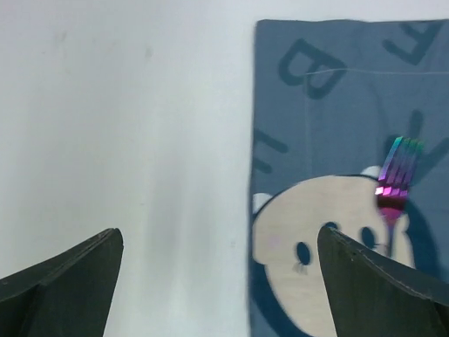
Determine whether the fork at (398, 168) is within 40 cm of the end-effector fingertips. yes
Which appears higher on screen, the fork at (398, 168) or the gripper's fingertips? the fork at (398, 168)
